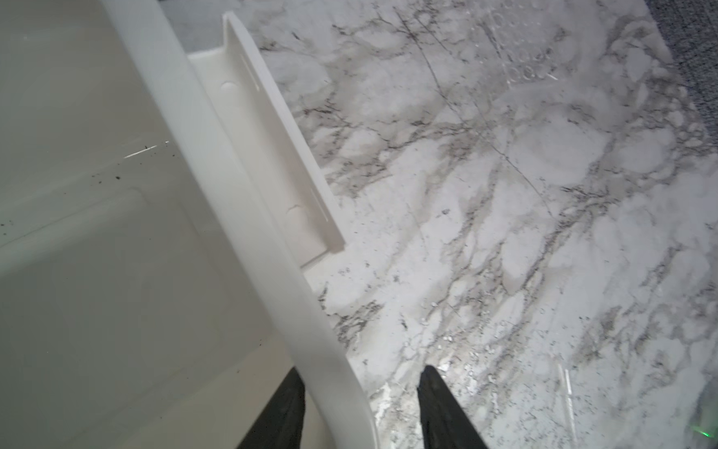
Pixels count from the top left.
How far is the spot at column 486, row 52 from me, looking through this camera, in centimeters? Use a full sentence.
The spot at column 486, row 52 lies at roughly 31.9 cm from the camera.

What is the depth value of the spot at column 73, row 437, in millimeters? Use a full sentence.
The camera sees the spot at column 73, row 437 at a depth of 179 mm.

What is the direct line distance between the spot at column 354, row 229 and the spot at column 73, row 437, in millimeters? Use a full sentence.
Between the spot at column 354, row 229 and the spot at column 73, row 437, the distance is 236 mm.

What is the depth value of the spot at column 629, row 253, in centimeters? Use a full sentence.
The camera sees the spot at column 629, row 253 at a depth of 34.3 cm.

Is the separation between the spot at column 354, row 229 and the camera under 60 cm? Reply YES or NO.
YES

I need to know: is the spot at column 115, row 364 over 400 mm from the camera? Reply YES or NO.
NO

